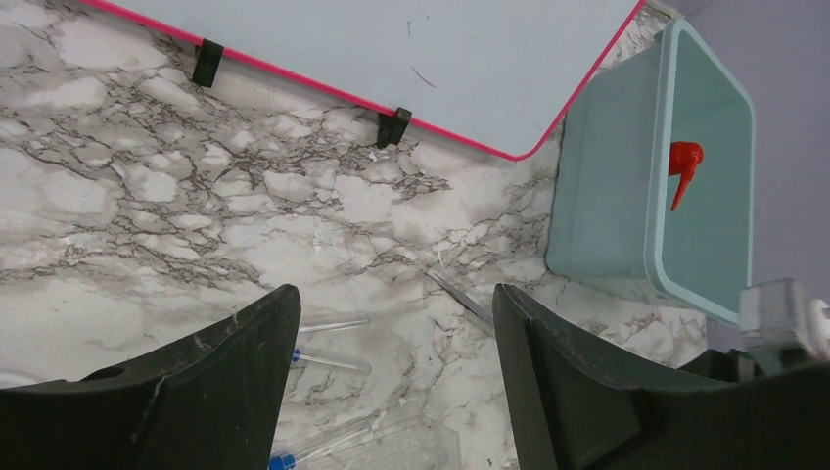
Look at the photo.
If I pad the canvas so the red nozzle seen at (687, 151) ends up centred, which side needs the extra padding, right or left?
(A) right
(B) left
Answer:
A
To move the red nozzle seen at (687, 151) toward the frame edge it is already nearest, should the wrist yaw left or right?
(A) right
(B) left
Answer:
B
